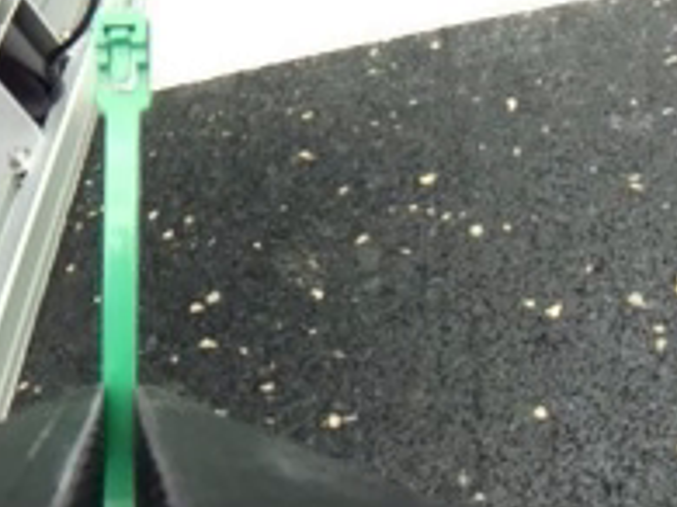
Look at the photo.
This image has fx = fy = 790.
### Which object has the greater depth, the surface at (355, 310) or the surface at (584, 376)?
The surface at (355, 310).

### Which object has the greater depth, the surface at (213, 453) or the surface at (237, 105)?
The surface at (237, 105).

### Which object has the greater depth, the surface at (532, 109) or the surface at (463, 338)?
The surface at (532, 109).

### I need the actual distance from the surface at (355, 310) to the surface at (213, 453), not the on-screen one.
9.6 inches.

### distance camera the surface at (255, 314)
13.0 inches.

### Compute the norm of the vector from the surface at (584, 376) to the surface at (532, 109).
5.0 inches.

